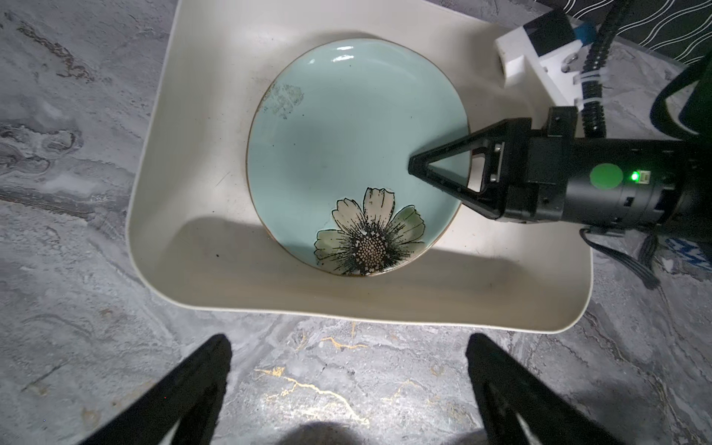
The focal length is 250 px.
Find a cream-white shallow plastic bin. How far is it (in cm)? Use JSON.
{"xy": [505, 275], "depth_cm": 26.8}
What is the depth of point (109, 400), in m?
0.199
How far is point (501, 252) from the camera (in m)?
0.275
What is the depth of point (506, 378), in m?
0.075
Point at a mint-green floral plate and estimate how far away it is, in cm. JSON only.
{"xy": [359, 104], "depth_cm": 23.6}
